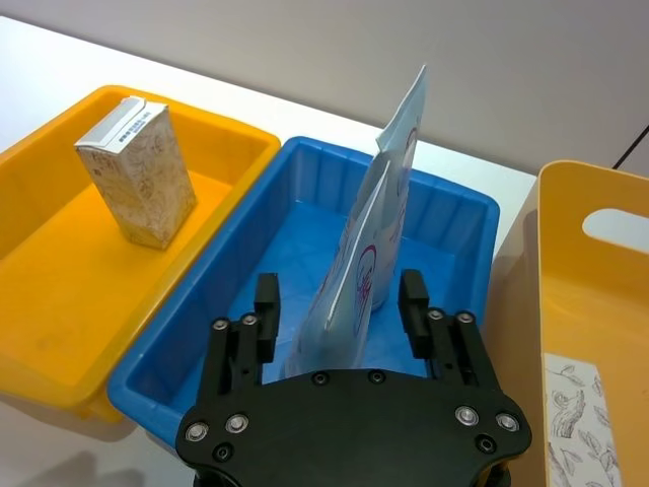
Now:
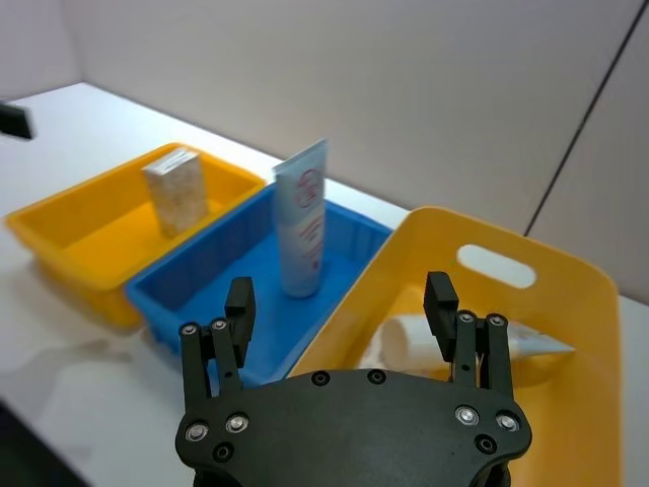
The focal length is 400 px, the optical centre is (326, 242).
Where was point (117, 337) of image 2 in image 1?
[103, 439]
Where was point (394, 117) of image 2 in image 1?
[456, 13]
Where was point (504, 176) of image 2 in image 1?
[618, 93]
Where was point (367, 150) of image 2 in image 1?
[404, 69]
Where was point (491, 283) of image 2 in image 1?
[632, 256]
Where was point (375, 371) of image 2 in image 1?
on the gripper
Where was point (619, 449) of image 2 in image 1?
out of view
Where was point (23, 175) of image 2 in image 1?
out of view
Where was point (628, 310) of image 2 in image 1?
out of view
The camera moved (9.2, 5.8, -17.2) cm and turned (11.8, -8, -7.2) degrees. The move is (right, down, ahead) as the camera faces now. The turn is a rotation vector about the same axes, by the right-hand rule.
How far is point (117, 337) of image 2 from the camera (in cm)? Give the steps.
Match in image 1: (103, 439)
Lens distortion: small
With the camera's turn undone = (103, 439) rotated by (-11.8, 8, 7.2) degrees = (121, 505)
Disparity in y = 505 - 337 = 168 px
Pixels from centre = 505 - 242 = 263 px
Depth = (focal length * move down - pixels from centre * move ahead) / disparity = (400 * 5.8 - 263 * (-17.2)) / 168 = (2320 - (-4523.6)) / 168 = 6843.6 / 168 = 40.7 cm
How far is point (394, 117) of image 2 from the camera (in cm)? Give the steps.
Match in image 1: (456, 13)
Lens distortion: small
With the camera's turn undone = (456, 13) rotated by (-11.8, 8, 7.2) degrees = (529, 122)
Disparity in x = 529 - 394 = 135 px
Pixels from centre = 529 - 326 = 203 px
Depth = (focal length * move right - pixels from centre * move ahead) / disparity = (400 * 9.2 - 203 * (-17.2)) / 135 = (3680 - (-3491.6)) / 135 = 7171.6 / 135 = 53.1 cm
